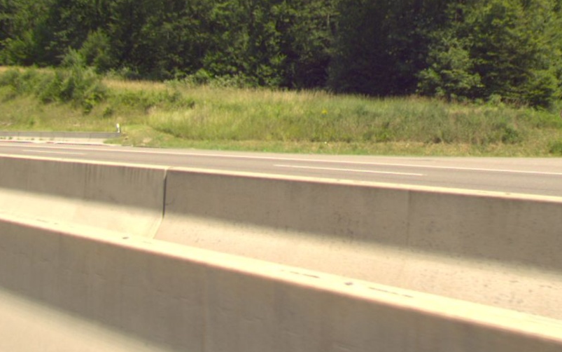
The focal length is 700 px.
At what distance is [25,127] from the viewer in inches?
2559

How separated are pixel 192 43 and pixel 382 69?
24939mm

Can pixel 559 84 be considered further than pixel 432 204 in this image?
Yes

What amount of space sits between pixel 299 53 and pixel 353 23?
37.1 feet

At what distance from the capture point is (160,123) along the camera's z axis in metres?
48.0

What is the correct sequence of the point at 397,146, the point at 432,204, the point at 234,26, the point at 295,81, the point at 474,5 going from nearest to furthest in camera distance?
1. the point at 432,204
2. the point at 397,146
3. the point at 474,5
4. the point at 295,81
5. the point at 234,26

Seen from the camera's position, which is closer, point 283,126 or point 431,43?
point 283,126

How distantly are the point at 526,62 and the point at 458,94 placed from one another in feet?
16.1

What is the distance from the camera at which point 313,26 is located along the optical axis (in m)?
68.6

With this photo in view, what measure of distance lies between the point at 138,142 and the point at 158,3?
28689mm

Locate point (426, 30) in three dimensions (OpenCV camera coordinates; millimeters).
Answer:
(10624, -10253, 49520)

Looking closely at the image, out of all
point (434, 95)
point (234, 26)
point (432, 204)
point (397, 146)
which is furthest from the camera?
point (234, 26)

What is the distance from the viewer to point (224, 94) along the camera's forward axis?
184ft

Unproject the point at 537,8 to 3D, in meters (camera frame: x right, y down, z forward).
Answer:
(17.67, -11.13, 46.37)

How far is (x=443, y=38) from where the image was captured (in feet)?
158

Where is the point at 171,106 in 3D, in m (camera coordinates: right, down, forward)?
(-7.95, -4.94, 51.42)

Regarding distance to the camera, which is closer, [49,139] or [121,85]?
[49,139]

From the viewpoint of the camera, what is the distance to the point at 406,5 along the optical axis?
50933 mm

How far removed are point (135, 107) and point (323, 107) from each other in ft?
61.8

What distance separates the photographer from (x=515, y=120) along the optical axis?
1607 inches

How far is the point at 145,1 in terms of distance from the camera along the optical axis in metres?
70.4

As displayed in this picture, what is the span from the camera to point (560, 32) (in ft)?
169

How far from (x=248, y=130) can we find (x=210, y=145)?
2456 mm
